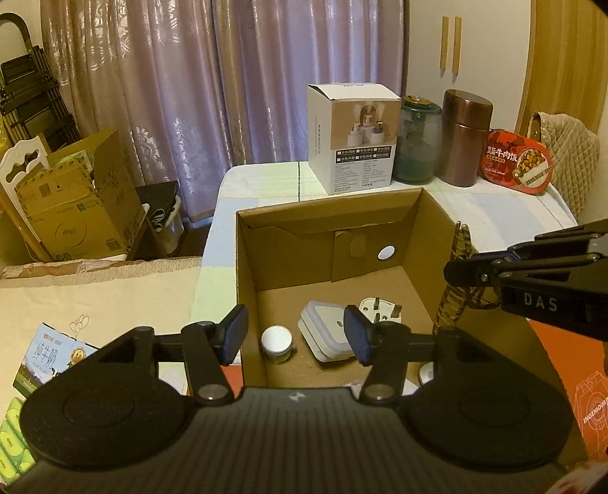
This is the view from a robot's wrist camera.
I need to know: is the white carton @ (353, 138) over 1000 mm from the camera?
no
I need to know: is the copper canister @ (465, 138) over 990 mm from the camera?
no
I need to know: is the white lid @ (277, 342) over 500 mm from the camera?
no
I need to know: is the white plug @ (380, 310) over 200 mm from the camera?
yes
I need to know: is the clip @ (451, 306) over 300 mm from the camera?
no
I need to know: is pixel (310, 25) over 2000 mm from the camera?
no
